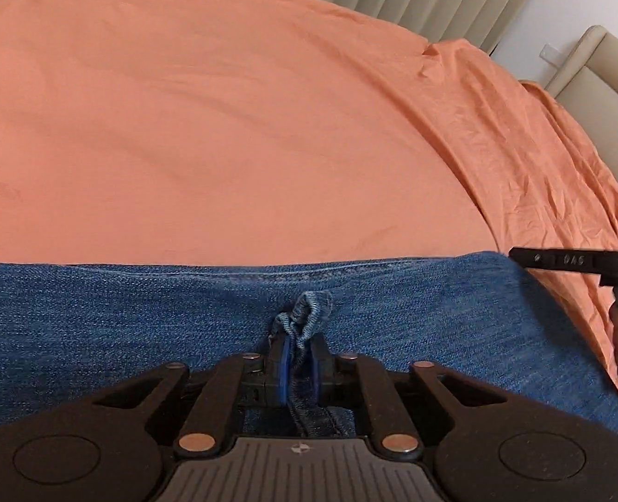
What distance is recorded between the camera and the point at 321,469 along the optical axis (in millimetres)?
54

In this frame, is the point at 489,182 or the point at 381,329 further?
the point at 489,182

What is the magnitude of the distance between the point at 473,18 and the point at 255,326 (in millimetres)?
1861

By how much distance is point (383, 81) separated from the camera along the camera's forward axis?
400 mm

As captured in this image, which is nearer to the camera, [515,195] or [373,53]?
[515,195]

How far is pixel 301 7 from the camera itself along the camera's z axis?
55.0 centimetres

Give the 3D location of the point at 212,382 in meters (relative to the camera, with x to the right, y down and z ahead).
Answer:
(-0.026, 0.036, 0.087)

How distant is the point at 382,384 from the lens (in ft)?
0.29

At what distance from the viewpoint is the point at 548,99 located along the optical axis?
28.30 inches

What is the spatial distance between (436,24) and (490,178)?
1.44 metres

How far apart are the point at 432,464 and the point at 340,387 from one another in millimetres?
48

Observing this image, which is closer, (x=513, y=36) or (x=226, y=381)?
(x=226, y=381)

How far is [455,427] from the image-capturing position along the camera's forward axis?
0.06 metres

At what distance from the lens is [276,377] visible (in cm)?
10.2

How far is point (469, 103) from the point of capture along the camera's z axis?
1.760 feet

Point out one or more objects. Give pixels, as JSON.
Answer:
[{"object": "pants", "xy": [113, 344]}]

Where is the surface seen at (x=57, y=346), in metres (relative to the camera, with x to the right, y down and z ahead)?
(-0.096, 0.036, 0.103)

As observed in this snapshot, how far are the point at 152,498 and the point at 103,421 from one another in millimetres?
26
